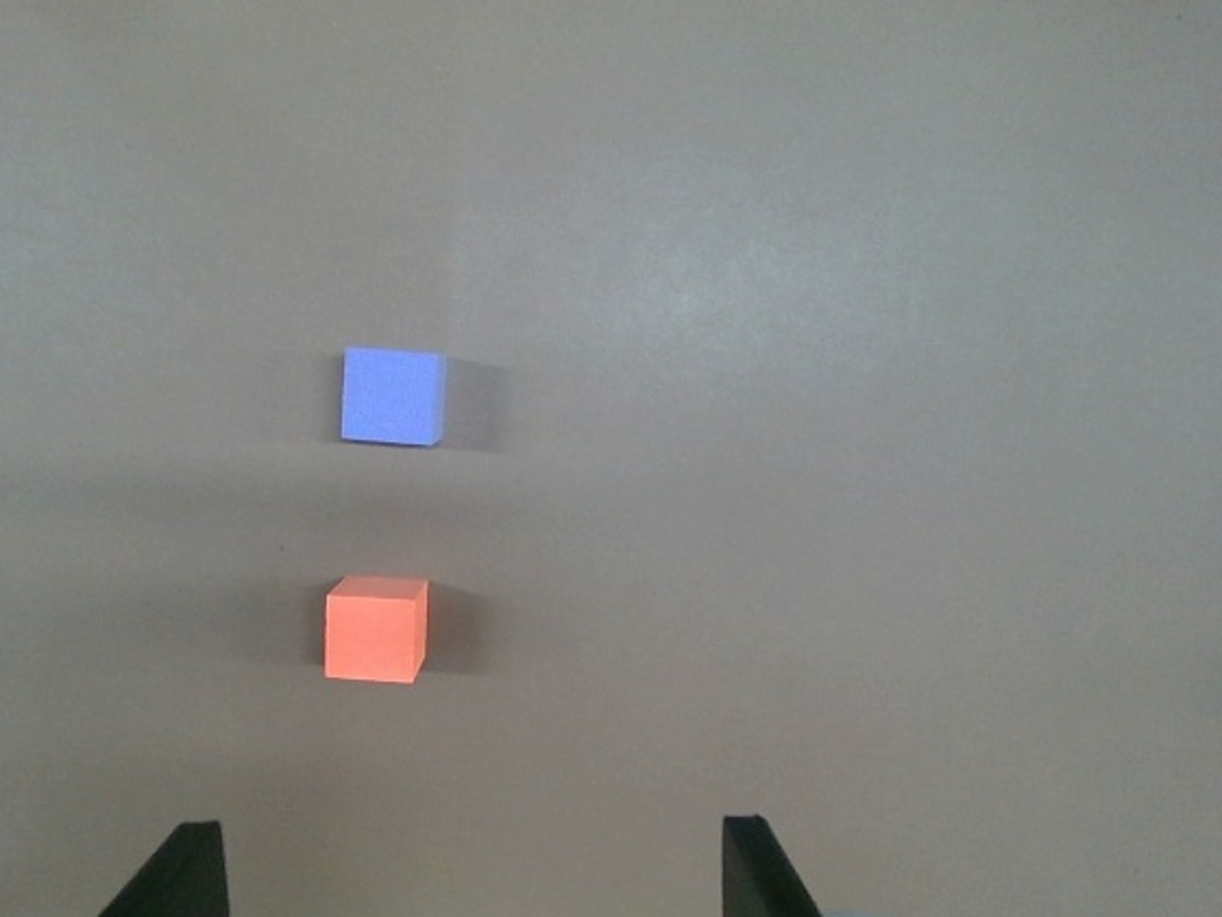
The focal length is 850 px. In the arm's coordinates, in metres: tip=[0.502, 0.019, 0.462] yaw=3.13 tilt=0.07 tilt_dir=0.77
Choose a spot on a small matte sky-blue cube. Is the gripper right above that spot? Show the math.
Small matte sky-blue cube: at (390, 386)
Where the gripper would land: (542, 501)
Gap right in the image: about -0.096 m
Gap up in the image: about 0.086 m
Image right, in the arm's axes = (cos(yaw), sin(yaw)) = (cos(3.13), sin(3.13)) = (-1.000, 0.012)
Image up, in the arm's axes = (-sin(yaw), cos(yaw)) = (-0.012, -1.000)
Move = gap right * image right + gap up * image up = -0.096 * (-1.000, 0.012) + 0.086 * (-0.012, -1.000) = (0.095, -0.087) m
New position = tip + move = (0.502, 0.019) + (0.095, -0.087) = (0.597, -0.068) m
Distance to move = sqrt(0.095^2 + (-0.087)^2) = 0.129 m
Lined up (within 0.02 m)? 0.129 >= 0.02, so no
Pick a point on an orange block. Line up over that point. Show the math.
Orange block: at (377, 615)
Where the gripper would land: (542, 501)
Gap right in the image: about -0.111 m
Gap up in the image: about -0.069 m
Image right, in the arm's axes = (cos(yaw), sin(yaw)) = (cos(3.13), sin(3.13)) = (-1.000, 0.012)
Image up, in the arm's axes = (-sin(yaw), cos(yaw)) = (-0.012, -1.000)
Move = gap right * image right + gap up * image up = -0.111 * (-1.000, 0.012) + (-0.069) * (-0.012, -1.000) = (0.112, 0.068) m
New position = tip + move = (0.502, 0.019) + (0.112, 0.068) = (0.614, 0.087) m
Distance to move = sqrt(0.112^2 + 0.068^2) = 0.131 m
Lined up already (within 0.02 m)? 0.131 >= 0.02, so no
